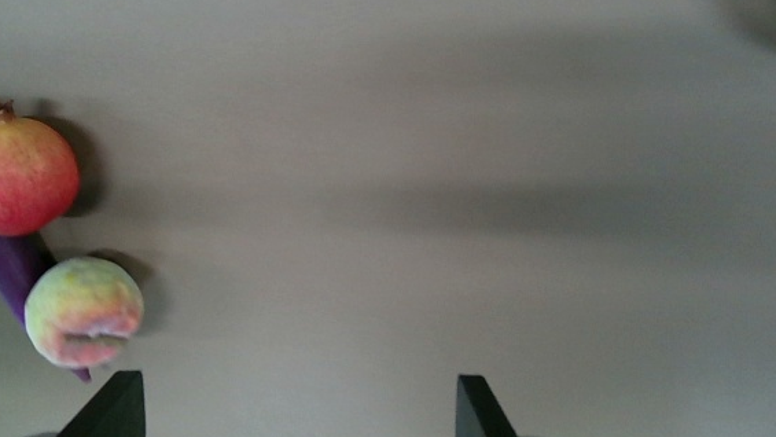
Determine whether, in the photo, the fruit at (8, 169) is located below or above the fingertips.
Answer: above
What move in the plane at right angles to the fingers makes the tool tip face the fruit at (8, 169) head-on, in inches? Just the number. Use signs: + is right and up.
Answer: (-7.4, 2.2)
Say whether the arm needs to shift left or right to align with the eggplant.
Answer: left
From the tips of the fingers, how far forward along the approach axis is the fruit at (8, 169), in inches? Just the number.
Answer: 6.5
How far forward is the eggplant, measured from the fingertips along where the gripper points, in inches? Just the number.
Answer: 9.0
